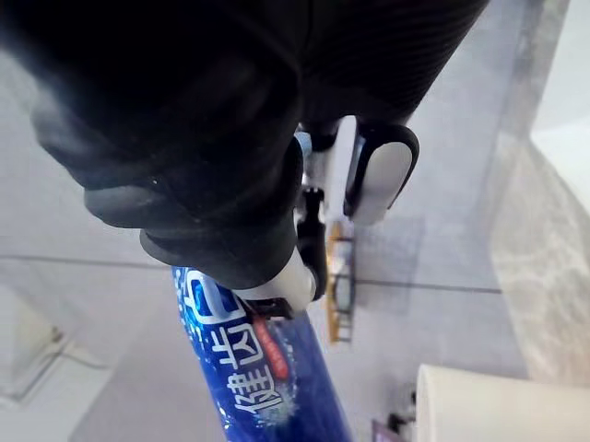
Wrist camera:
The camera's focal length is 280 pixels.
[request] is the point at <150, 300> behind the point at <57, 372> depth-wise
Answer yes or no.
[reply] No
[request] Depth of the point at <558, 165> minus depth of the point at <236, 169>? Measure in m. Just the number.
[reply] 0.210
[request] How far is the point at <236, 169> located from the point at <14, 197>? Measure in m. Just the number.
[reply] 1.058
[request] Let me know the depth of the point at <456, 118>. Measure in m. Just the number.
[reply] 0.397
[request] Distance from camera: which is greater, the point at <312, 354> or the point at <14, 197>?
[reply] point at <14, 197>
